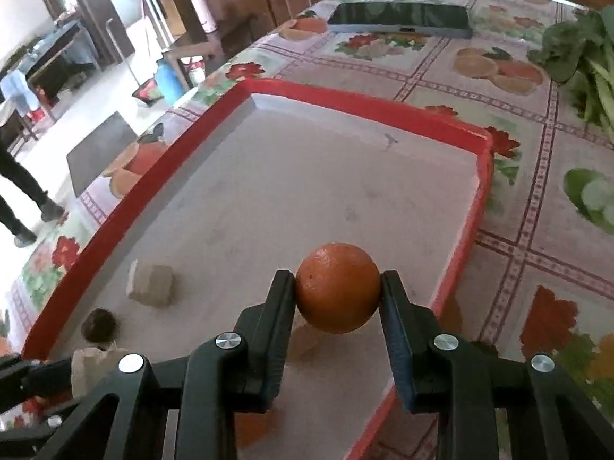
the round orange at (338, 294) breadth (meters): 0.030
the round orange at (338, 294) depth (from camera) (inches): 4.1
